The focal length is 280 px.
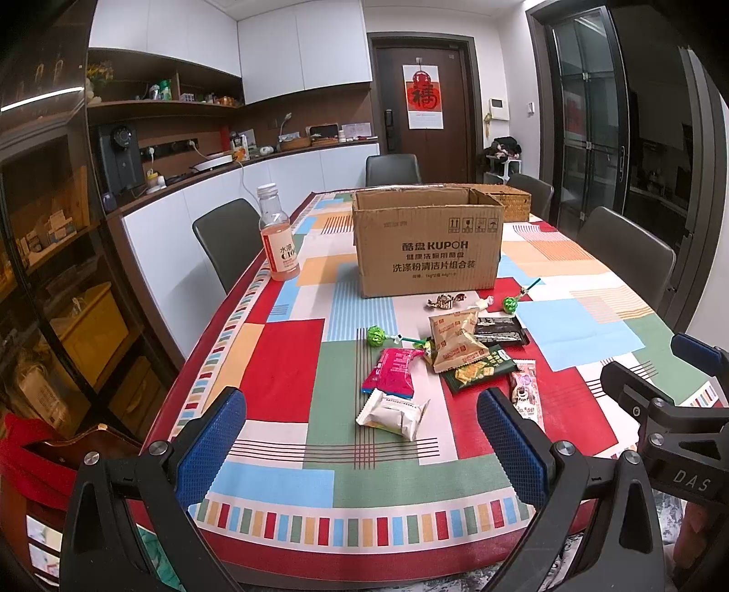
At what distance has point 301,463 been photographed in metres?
0.24

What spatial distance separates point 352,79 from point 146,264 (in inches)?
74.29

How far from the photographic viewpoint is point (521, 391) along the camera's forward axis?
262mm

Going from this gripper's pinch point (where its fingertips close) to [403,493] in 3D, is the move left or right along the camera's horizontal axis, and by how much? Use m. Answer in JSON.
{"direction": "right", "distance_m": 0.038}

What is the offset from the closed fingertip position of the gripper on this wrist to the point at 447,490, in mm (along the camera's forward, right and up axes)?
(71, 76, -124)

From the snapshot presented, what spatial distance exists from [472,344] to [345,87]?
91.04 inches

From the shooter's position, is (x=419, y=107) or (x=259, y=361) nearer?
(x=259, y=361)

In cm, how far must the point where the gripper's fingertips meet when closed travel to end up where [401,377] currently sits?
16.9

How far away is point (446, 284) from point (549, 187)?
29.85 inches

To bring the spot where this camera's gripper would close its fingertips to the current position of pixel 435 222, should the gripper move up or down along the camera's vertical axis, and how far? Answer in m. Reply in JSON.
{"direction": "up", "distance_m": 0.162}

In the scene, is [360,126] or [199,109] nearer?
[199,109]

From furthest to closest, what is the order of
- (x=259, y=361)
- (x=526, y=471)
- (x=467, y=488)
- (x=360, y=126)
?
(x=360, y=126), (x=259, y=361), (x=467, y=488), (x=526, y=471)

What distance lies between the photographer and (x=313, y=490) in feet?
0.70

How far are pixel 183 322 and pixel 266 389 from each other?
0.92 metres

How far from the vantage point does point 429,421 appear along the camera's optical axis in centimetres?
26.7

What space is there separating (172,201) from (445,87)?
2.48 m

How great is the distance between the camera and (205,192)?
3.787ft

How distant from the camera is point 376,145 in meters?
1.90

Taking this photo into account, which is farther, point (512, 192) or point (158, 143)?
point (158, 143)

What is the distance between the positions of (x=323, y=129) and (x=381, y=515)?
2515 mm

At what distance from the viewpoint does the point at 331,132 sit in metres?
2.02

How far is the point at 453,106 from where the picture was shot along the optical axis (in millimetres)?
2031

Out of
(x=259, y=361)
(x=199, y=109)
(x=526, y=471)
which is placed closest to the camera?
(x=526, y=471)

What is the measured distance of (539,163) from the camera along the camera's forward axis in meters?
1.64

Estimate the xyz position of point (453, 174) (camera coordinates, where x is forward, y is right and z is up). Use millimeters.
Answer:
(2433, 912, 1343)

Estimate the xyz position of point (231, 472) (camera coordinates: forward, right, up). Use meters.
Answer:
(0.227, -0.131, -0.165)

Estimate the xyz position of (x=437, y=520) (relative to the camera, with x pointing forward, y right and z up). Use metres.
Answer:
(0.179, 0.063, -0.175)
